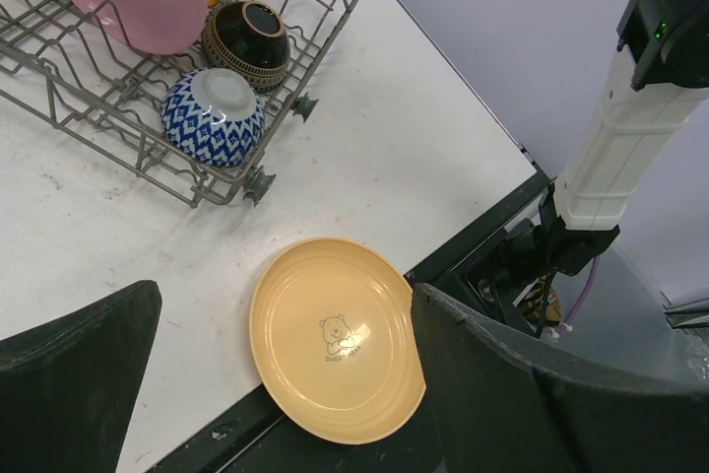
<question>Which way does the blue-white bowl at 213,107 need to move, left or right, to be horizontally centred in the photo?</question>
<answer>Right.</answer>
<question>In the picture, would the blue-white bowl at 213,107 be moved right or left to get to the orange plate at 331,335?</question>
<answer>Right.</answer>
<question>Please say whether the pink plate at 163,24 appears left or right of the orange plate at 331,335 in the photo.</question>
<answer>Left.</answer>
<question>Picture-wise, does getting the orange plate at 331,335 to the blue-white bowl at 213,107 require moving it down or up?</question>
<answer>Up.</answer>
<question>in the picture, is the pink plate at 163,24 down or up relative to the blue-white bowl at 213,107?</question>
<answer>Up.</answer>
